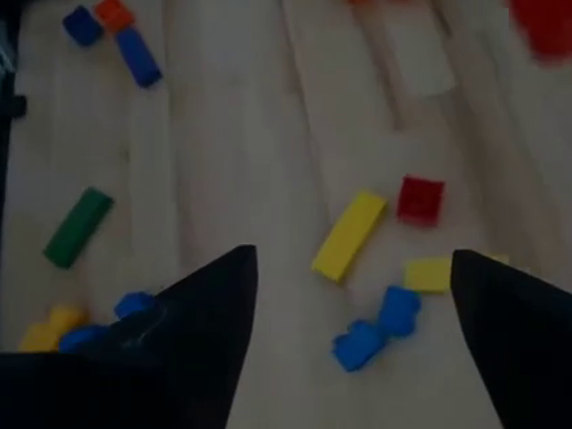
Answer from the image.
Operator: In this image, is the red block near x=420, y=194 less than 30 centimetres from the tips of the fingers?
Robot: Yep.
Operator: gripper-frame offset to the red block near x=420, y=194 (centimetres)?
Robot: 6.5 to the right; 6.6 down; 21.4 forward
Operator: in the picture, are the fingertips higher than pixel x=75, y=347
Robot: Yep.
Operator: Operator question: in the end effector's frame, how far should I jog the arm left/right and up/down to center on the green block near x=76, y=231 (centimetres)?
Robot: 23.7 to the left; 12.4 down
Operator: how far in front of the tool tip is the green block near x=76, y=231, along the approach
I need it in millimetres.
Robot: 267
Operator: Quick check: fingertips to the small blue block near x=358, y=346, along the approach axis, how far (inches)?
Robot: 5.7
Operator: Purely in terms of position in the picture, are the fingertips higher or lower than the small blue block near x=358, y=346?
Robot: Higher.
